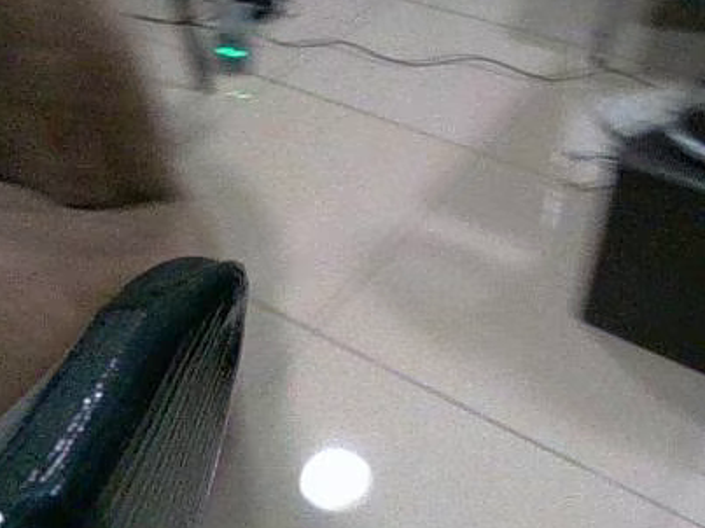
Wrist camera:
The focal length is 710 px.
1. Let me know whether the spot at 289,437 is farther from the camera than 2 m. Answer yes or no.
no
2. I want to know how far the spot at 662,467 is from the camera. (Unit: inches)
33.5 in
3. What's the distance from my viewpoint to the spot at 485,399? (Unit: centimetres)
94.1 cm
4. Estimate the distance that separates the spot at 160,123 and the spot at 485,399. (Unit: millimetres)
540 mm
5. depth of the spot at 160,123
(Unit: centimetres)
69.4 cm
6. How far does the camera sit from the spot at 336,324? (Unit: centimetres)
105.2 cm
